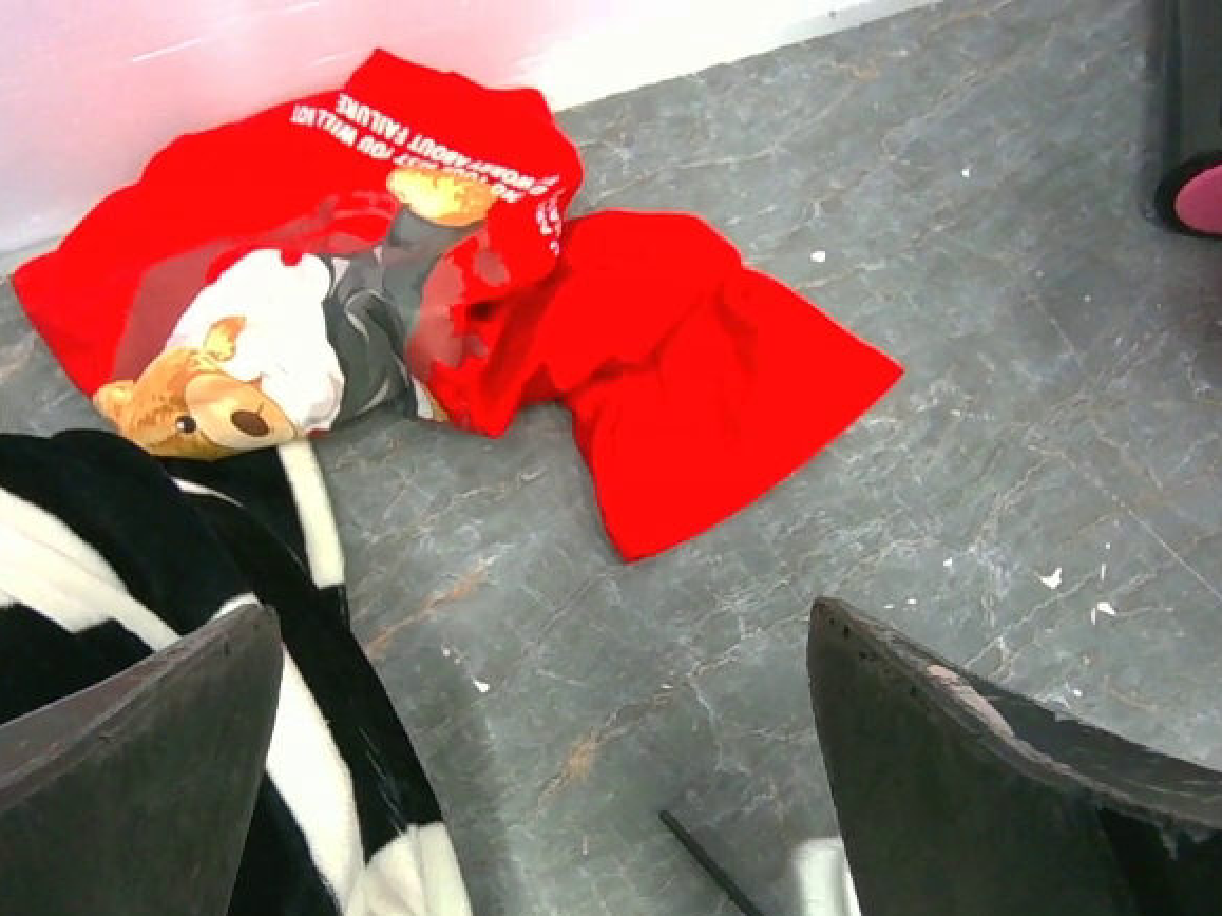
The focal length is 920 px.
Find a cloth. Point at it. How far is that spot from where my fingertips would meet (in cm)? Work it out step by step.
Where the fingertips would meet: pixel (540, 623), depth ~ 14.9 cm
Cloth: pixel (336, 269), depth ~ 40.3 cm
Forward = object depth - fingertip depth = 40.3 - 14.9 = 25.4 cm
Right of the fingertips ~ -9.3 cm
Down from the fingertips ~ -12.5 cm
Distance = sqrt(forward**2 + right**2 + down**2) = sqrt(25.4**2 + (-9.3)**2 + (-12.5)**2) = 29.8 cm
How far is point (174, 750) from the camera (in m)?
0.105
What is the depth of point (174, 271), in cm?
46.6
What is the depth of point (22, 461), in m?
0.292
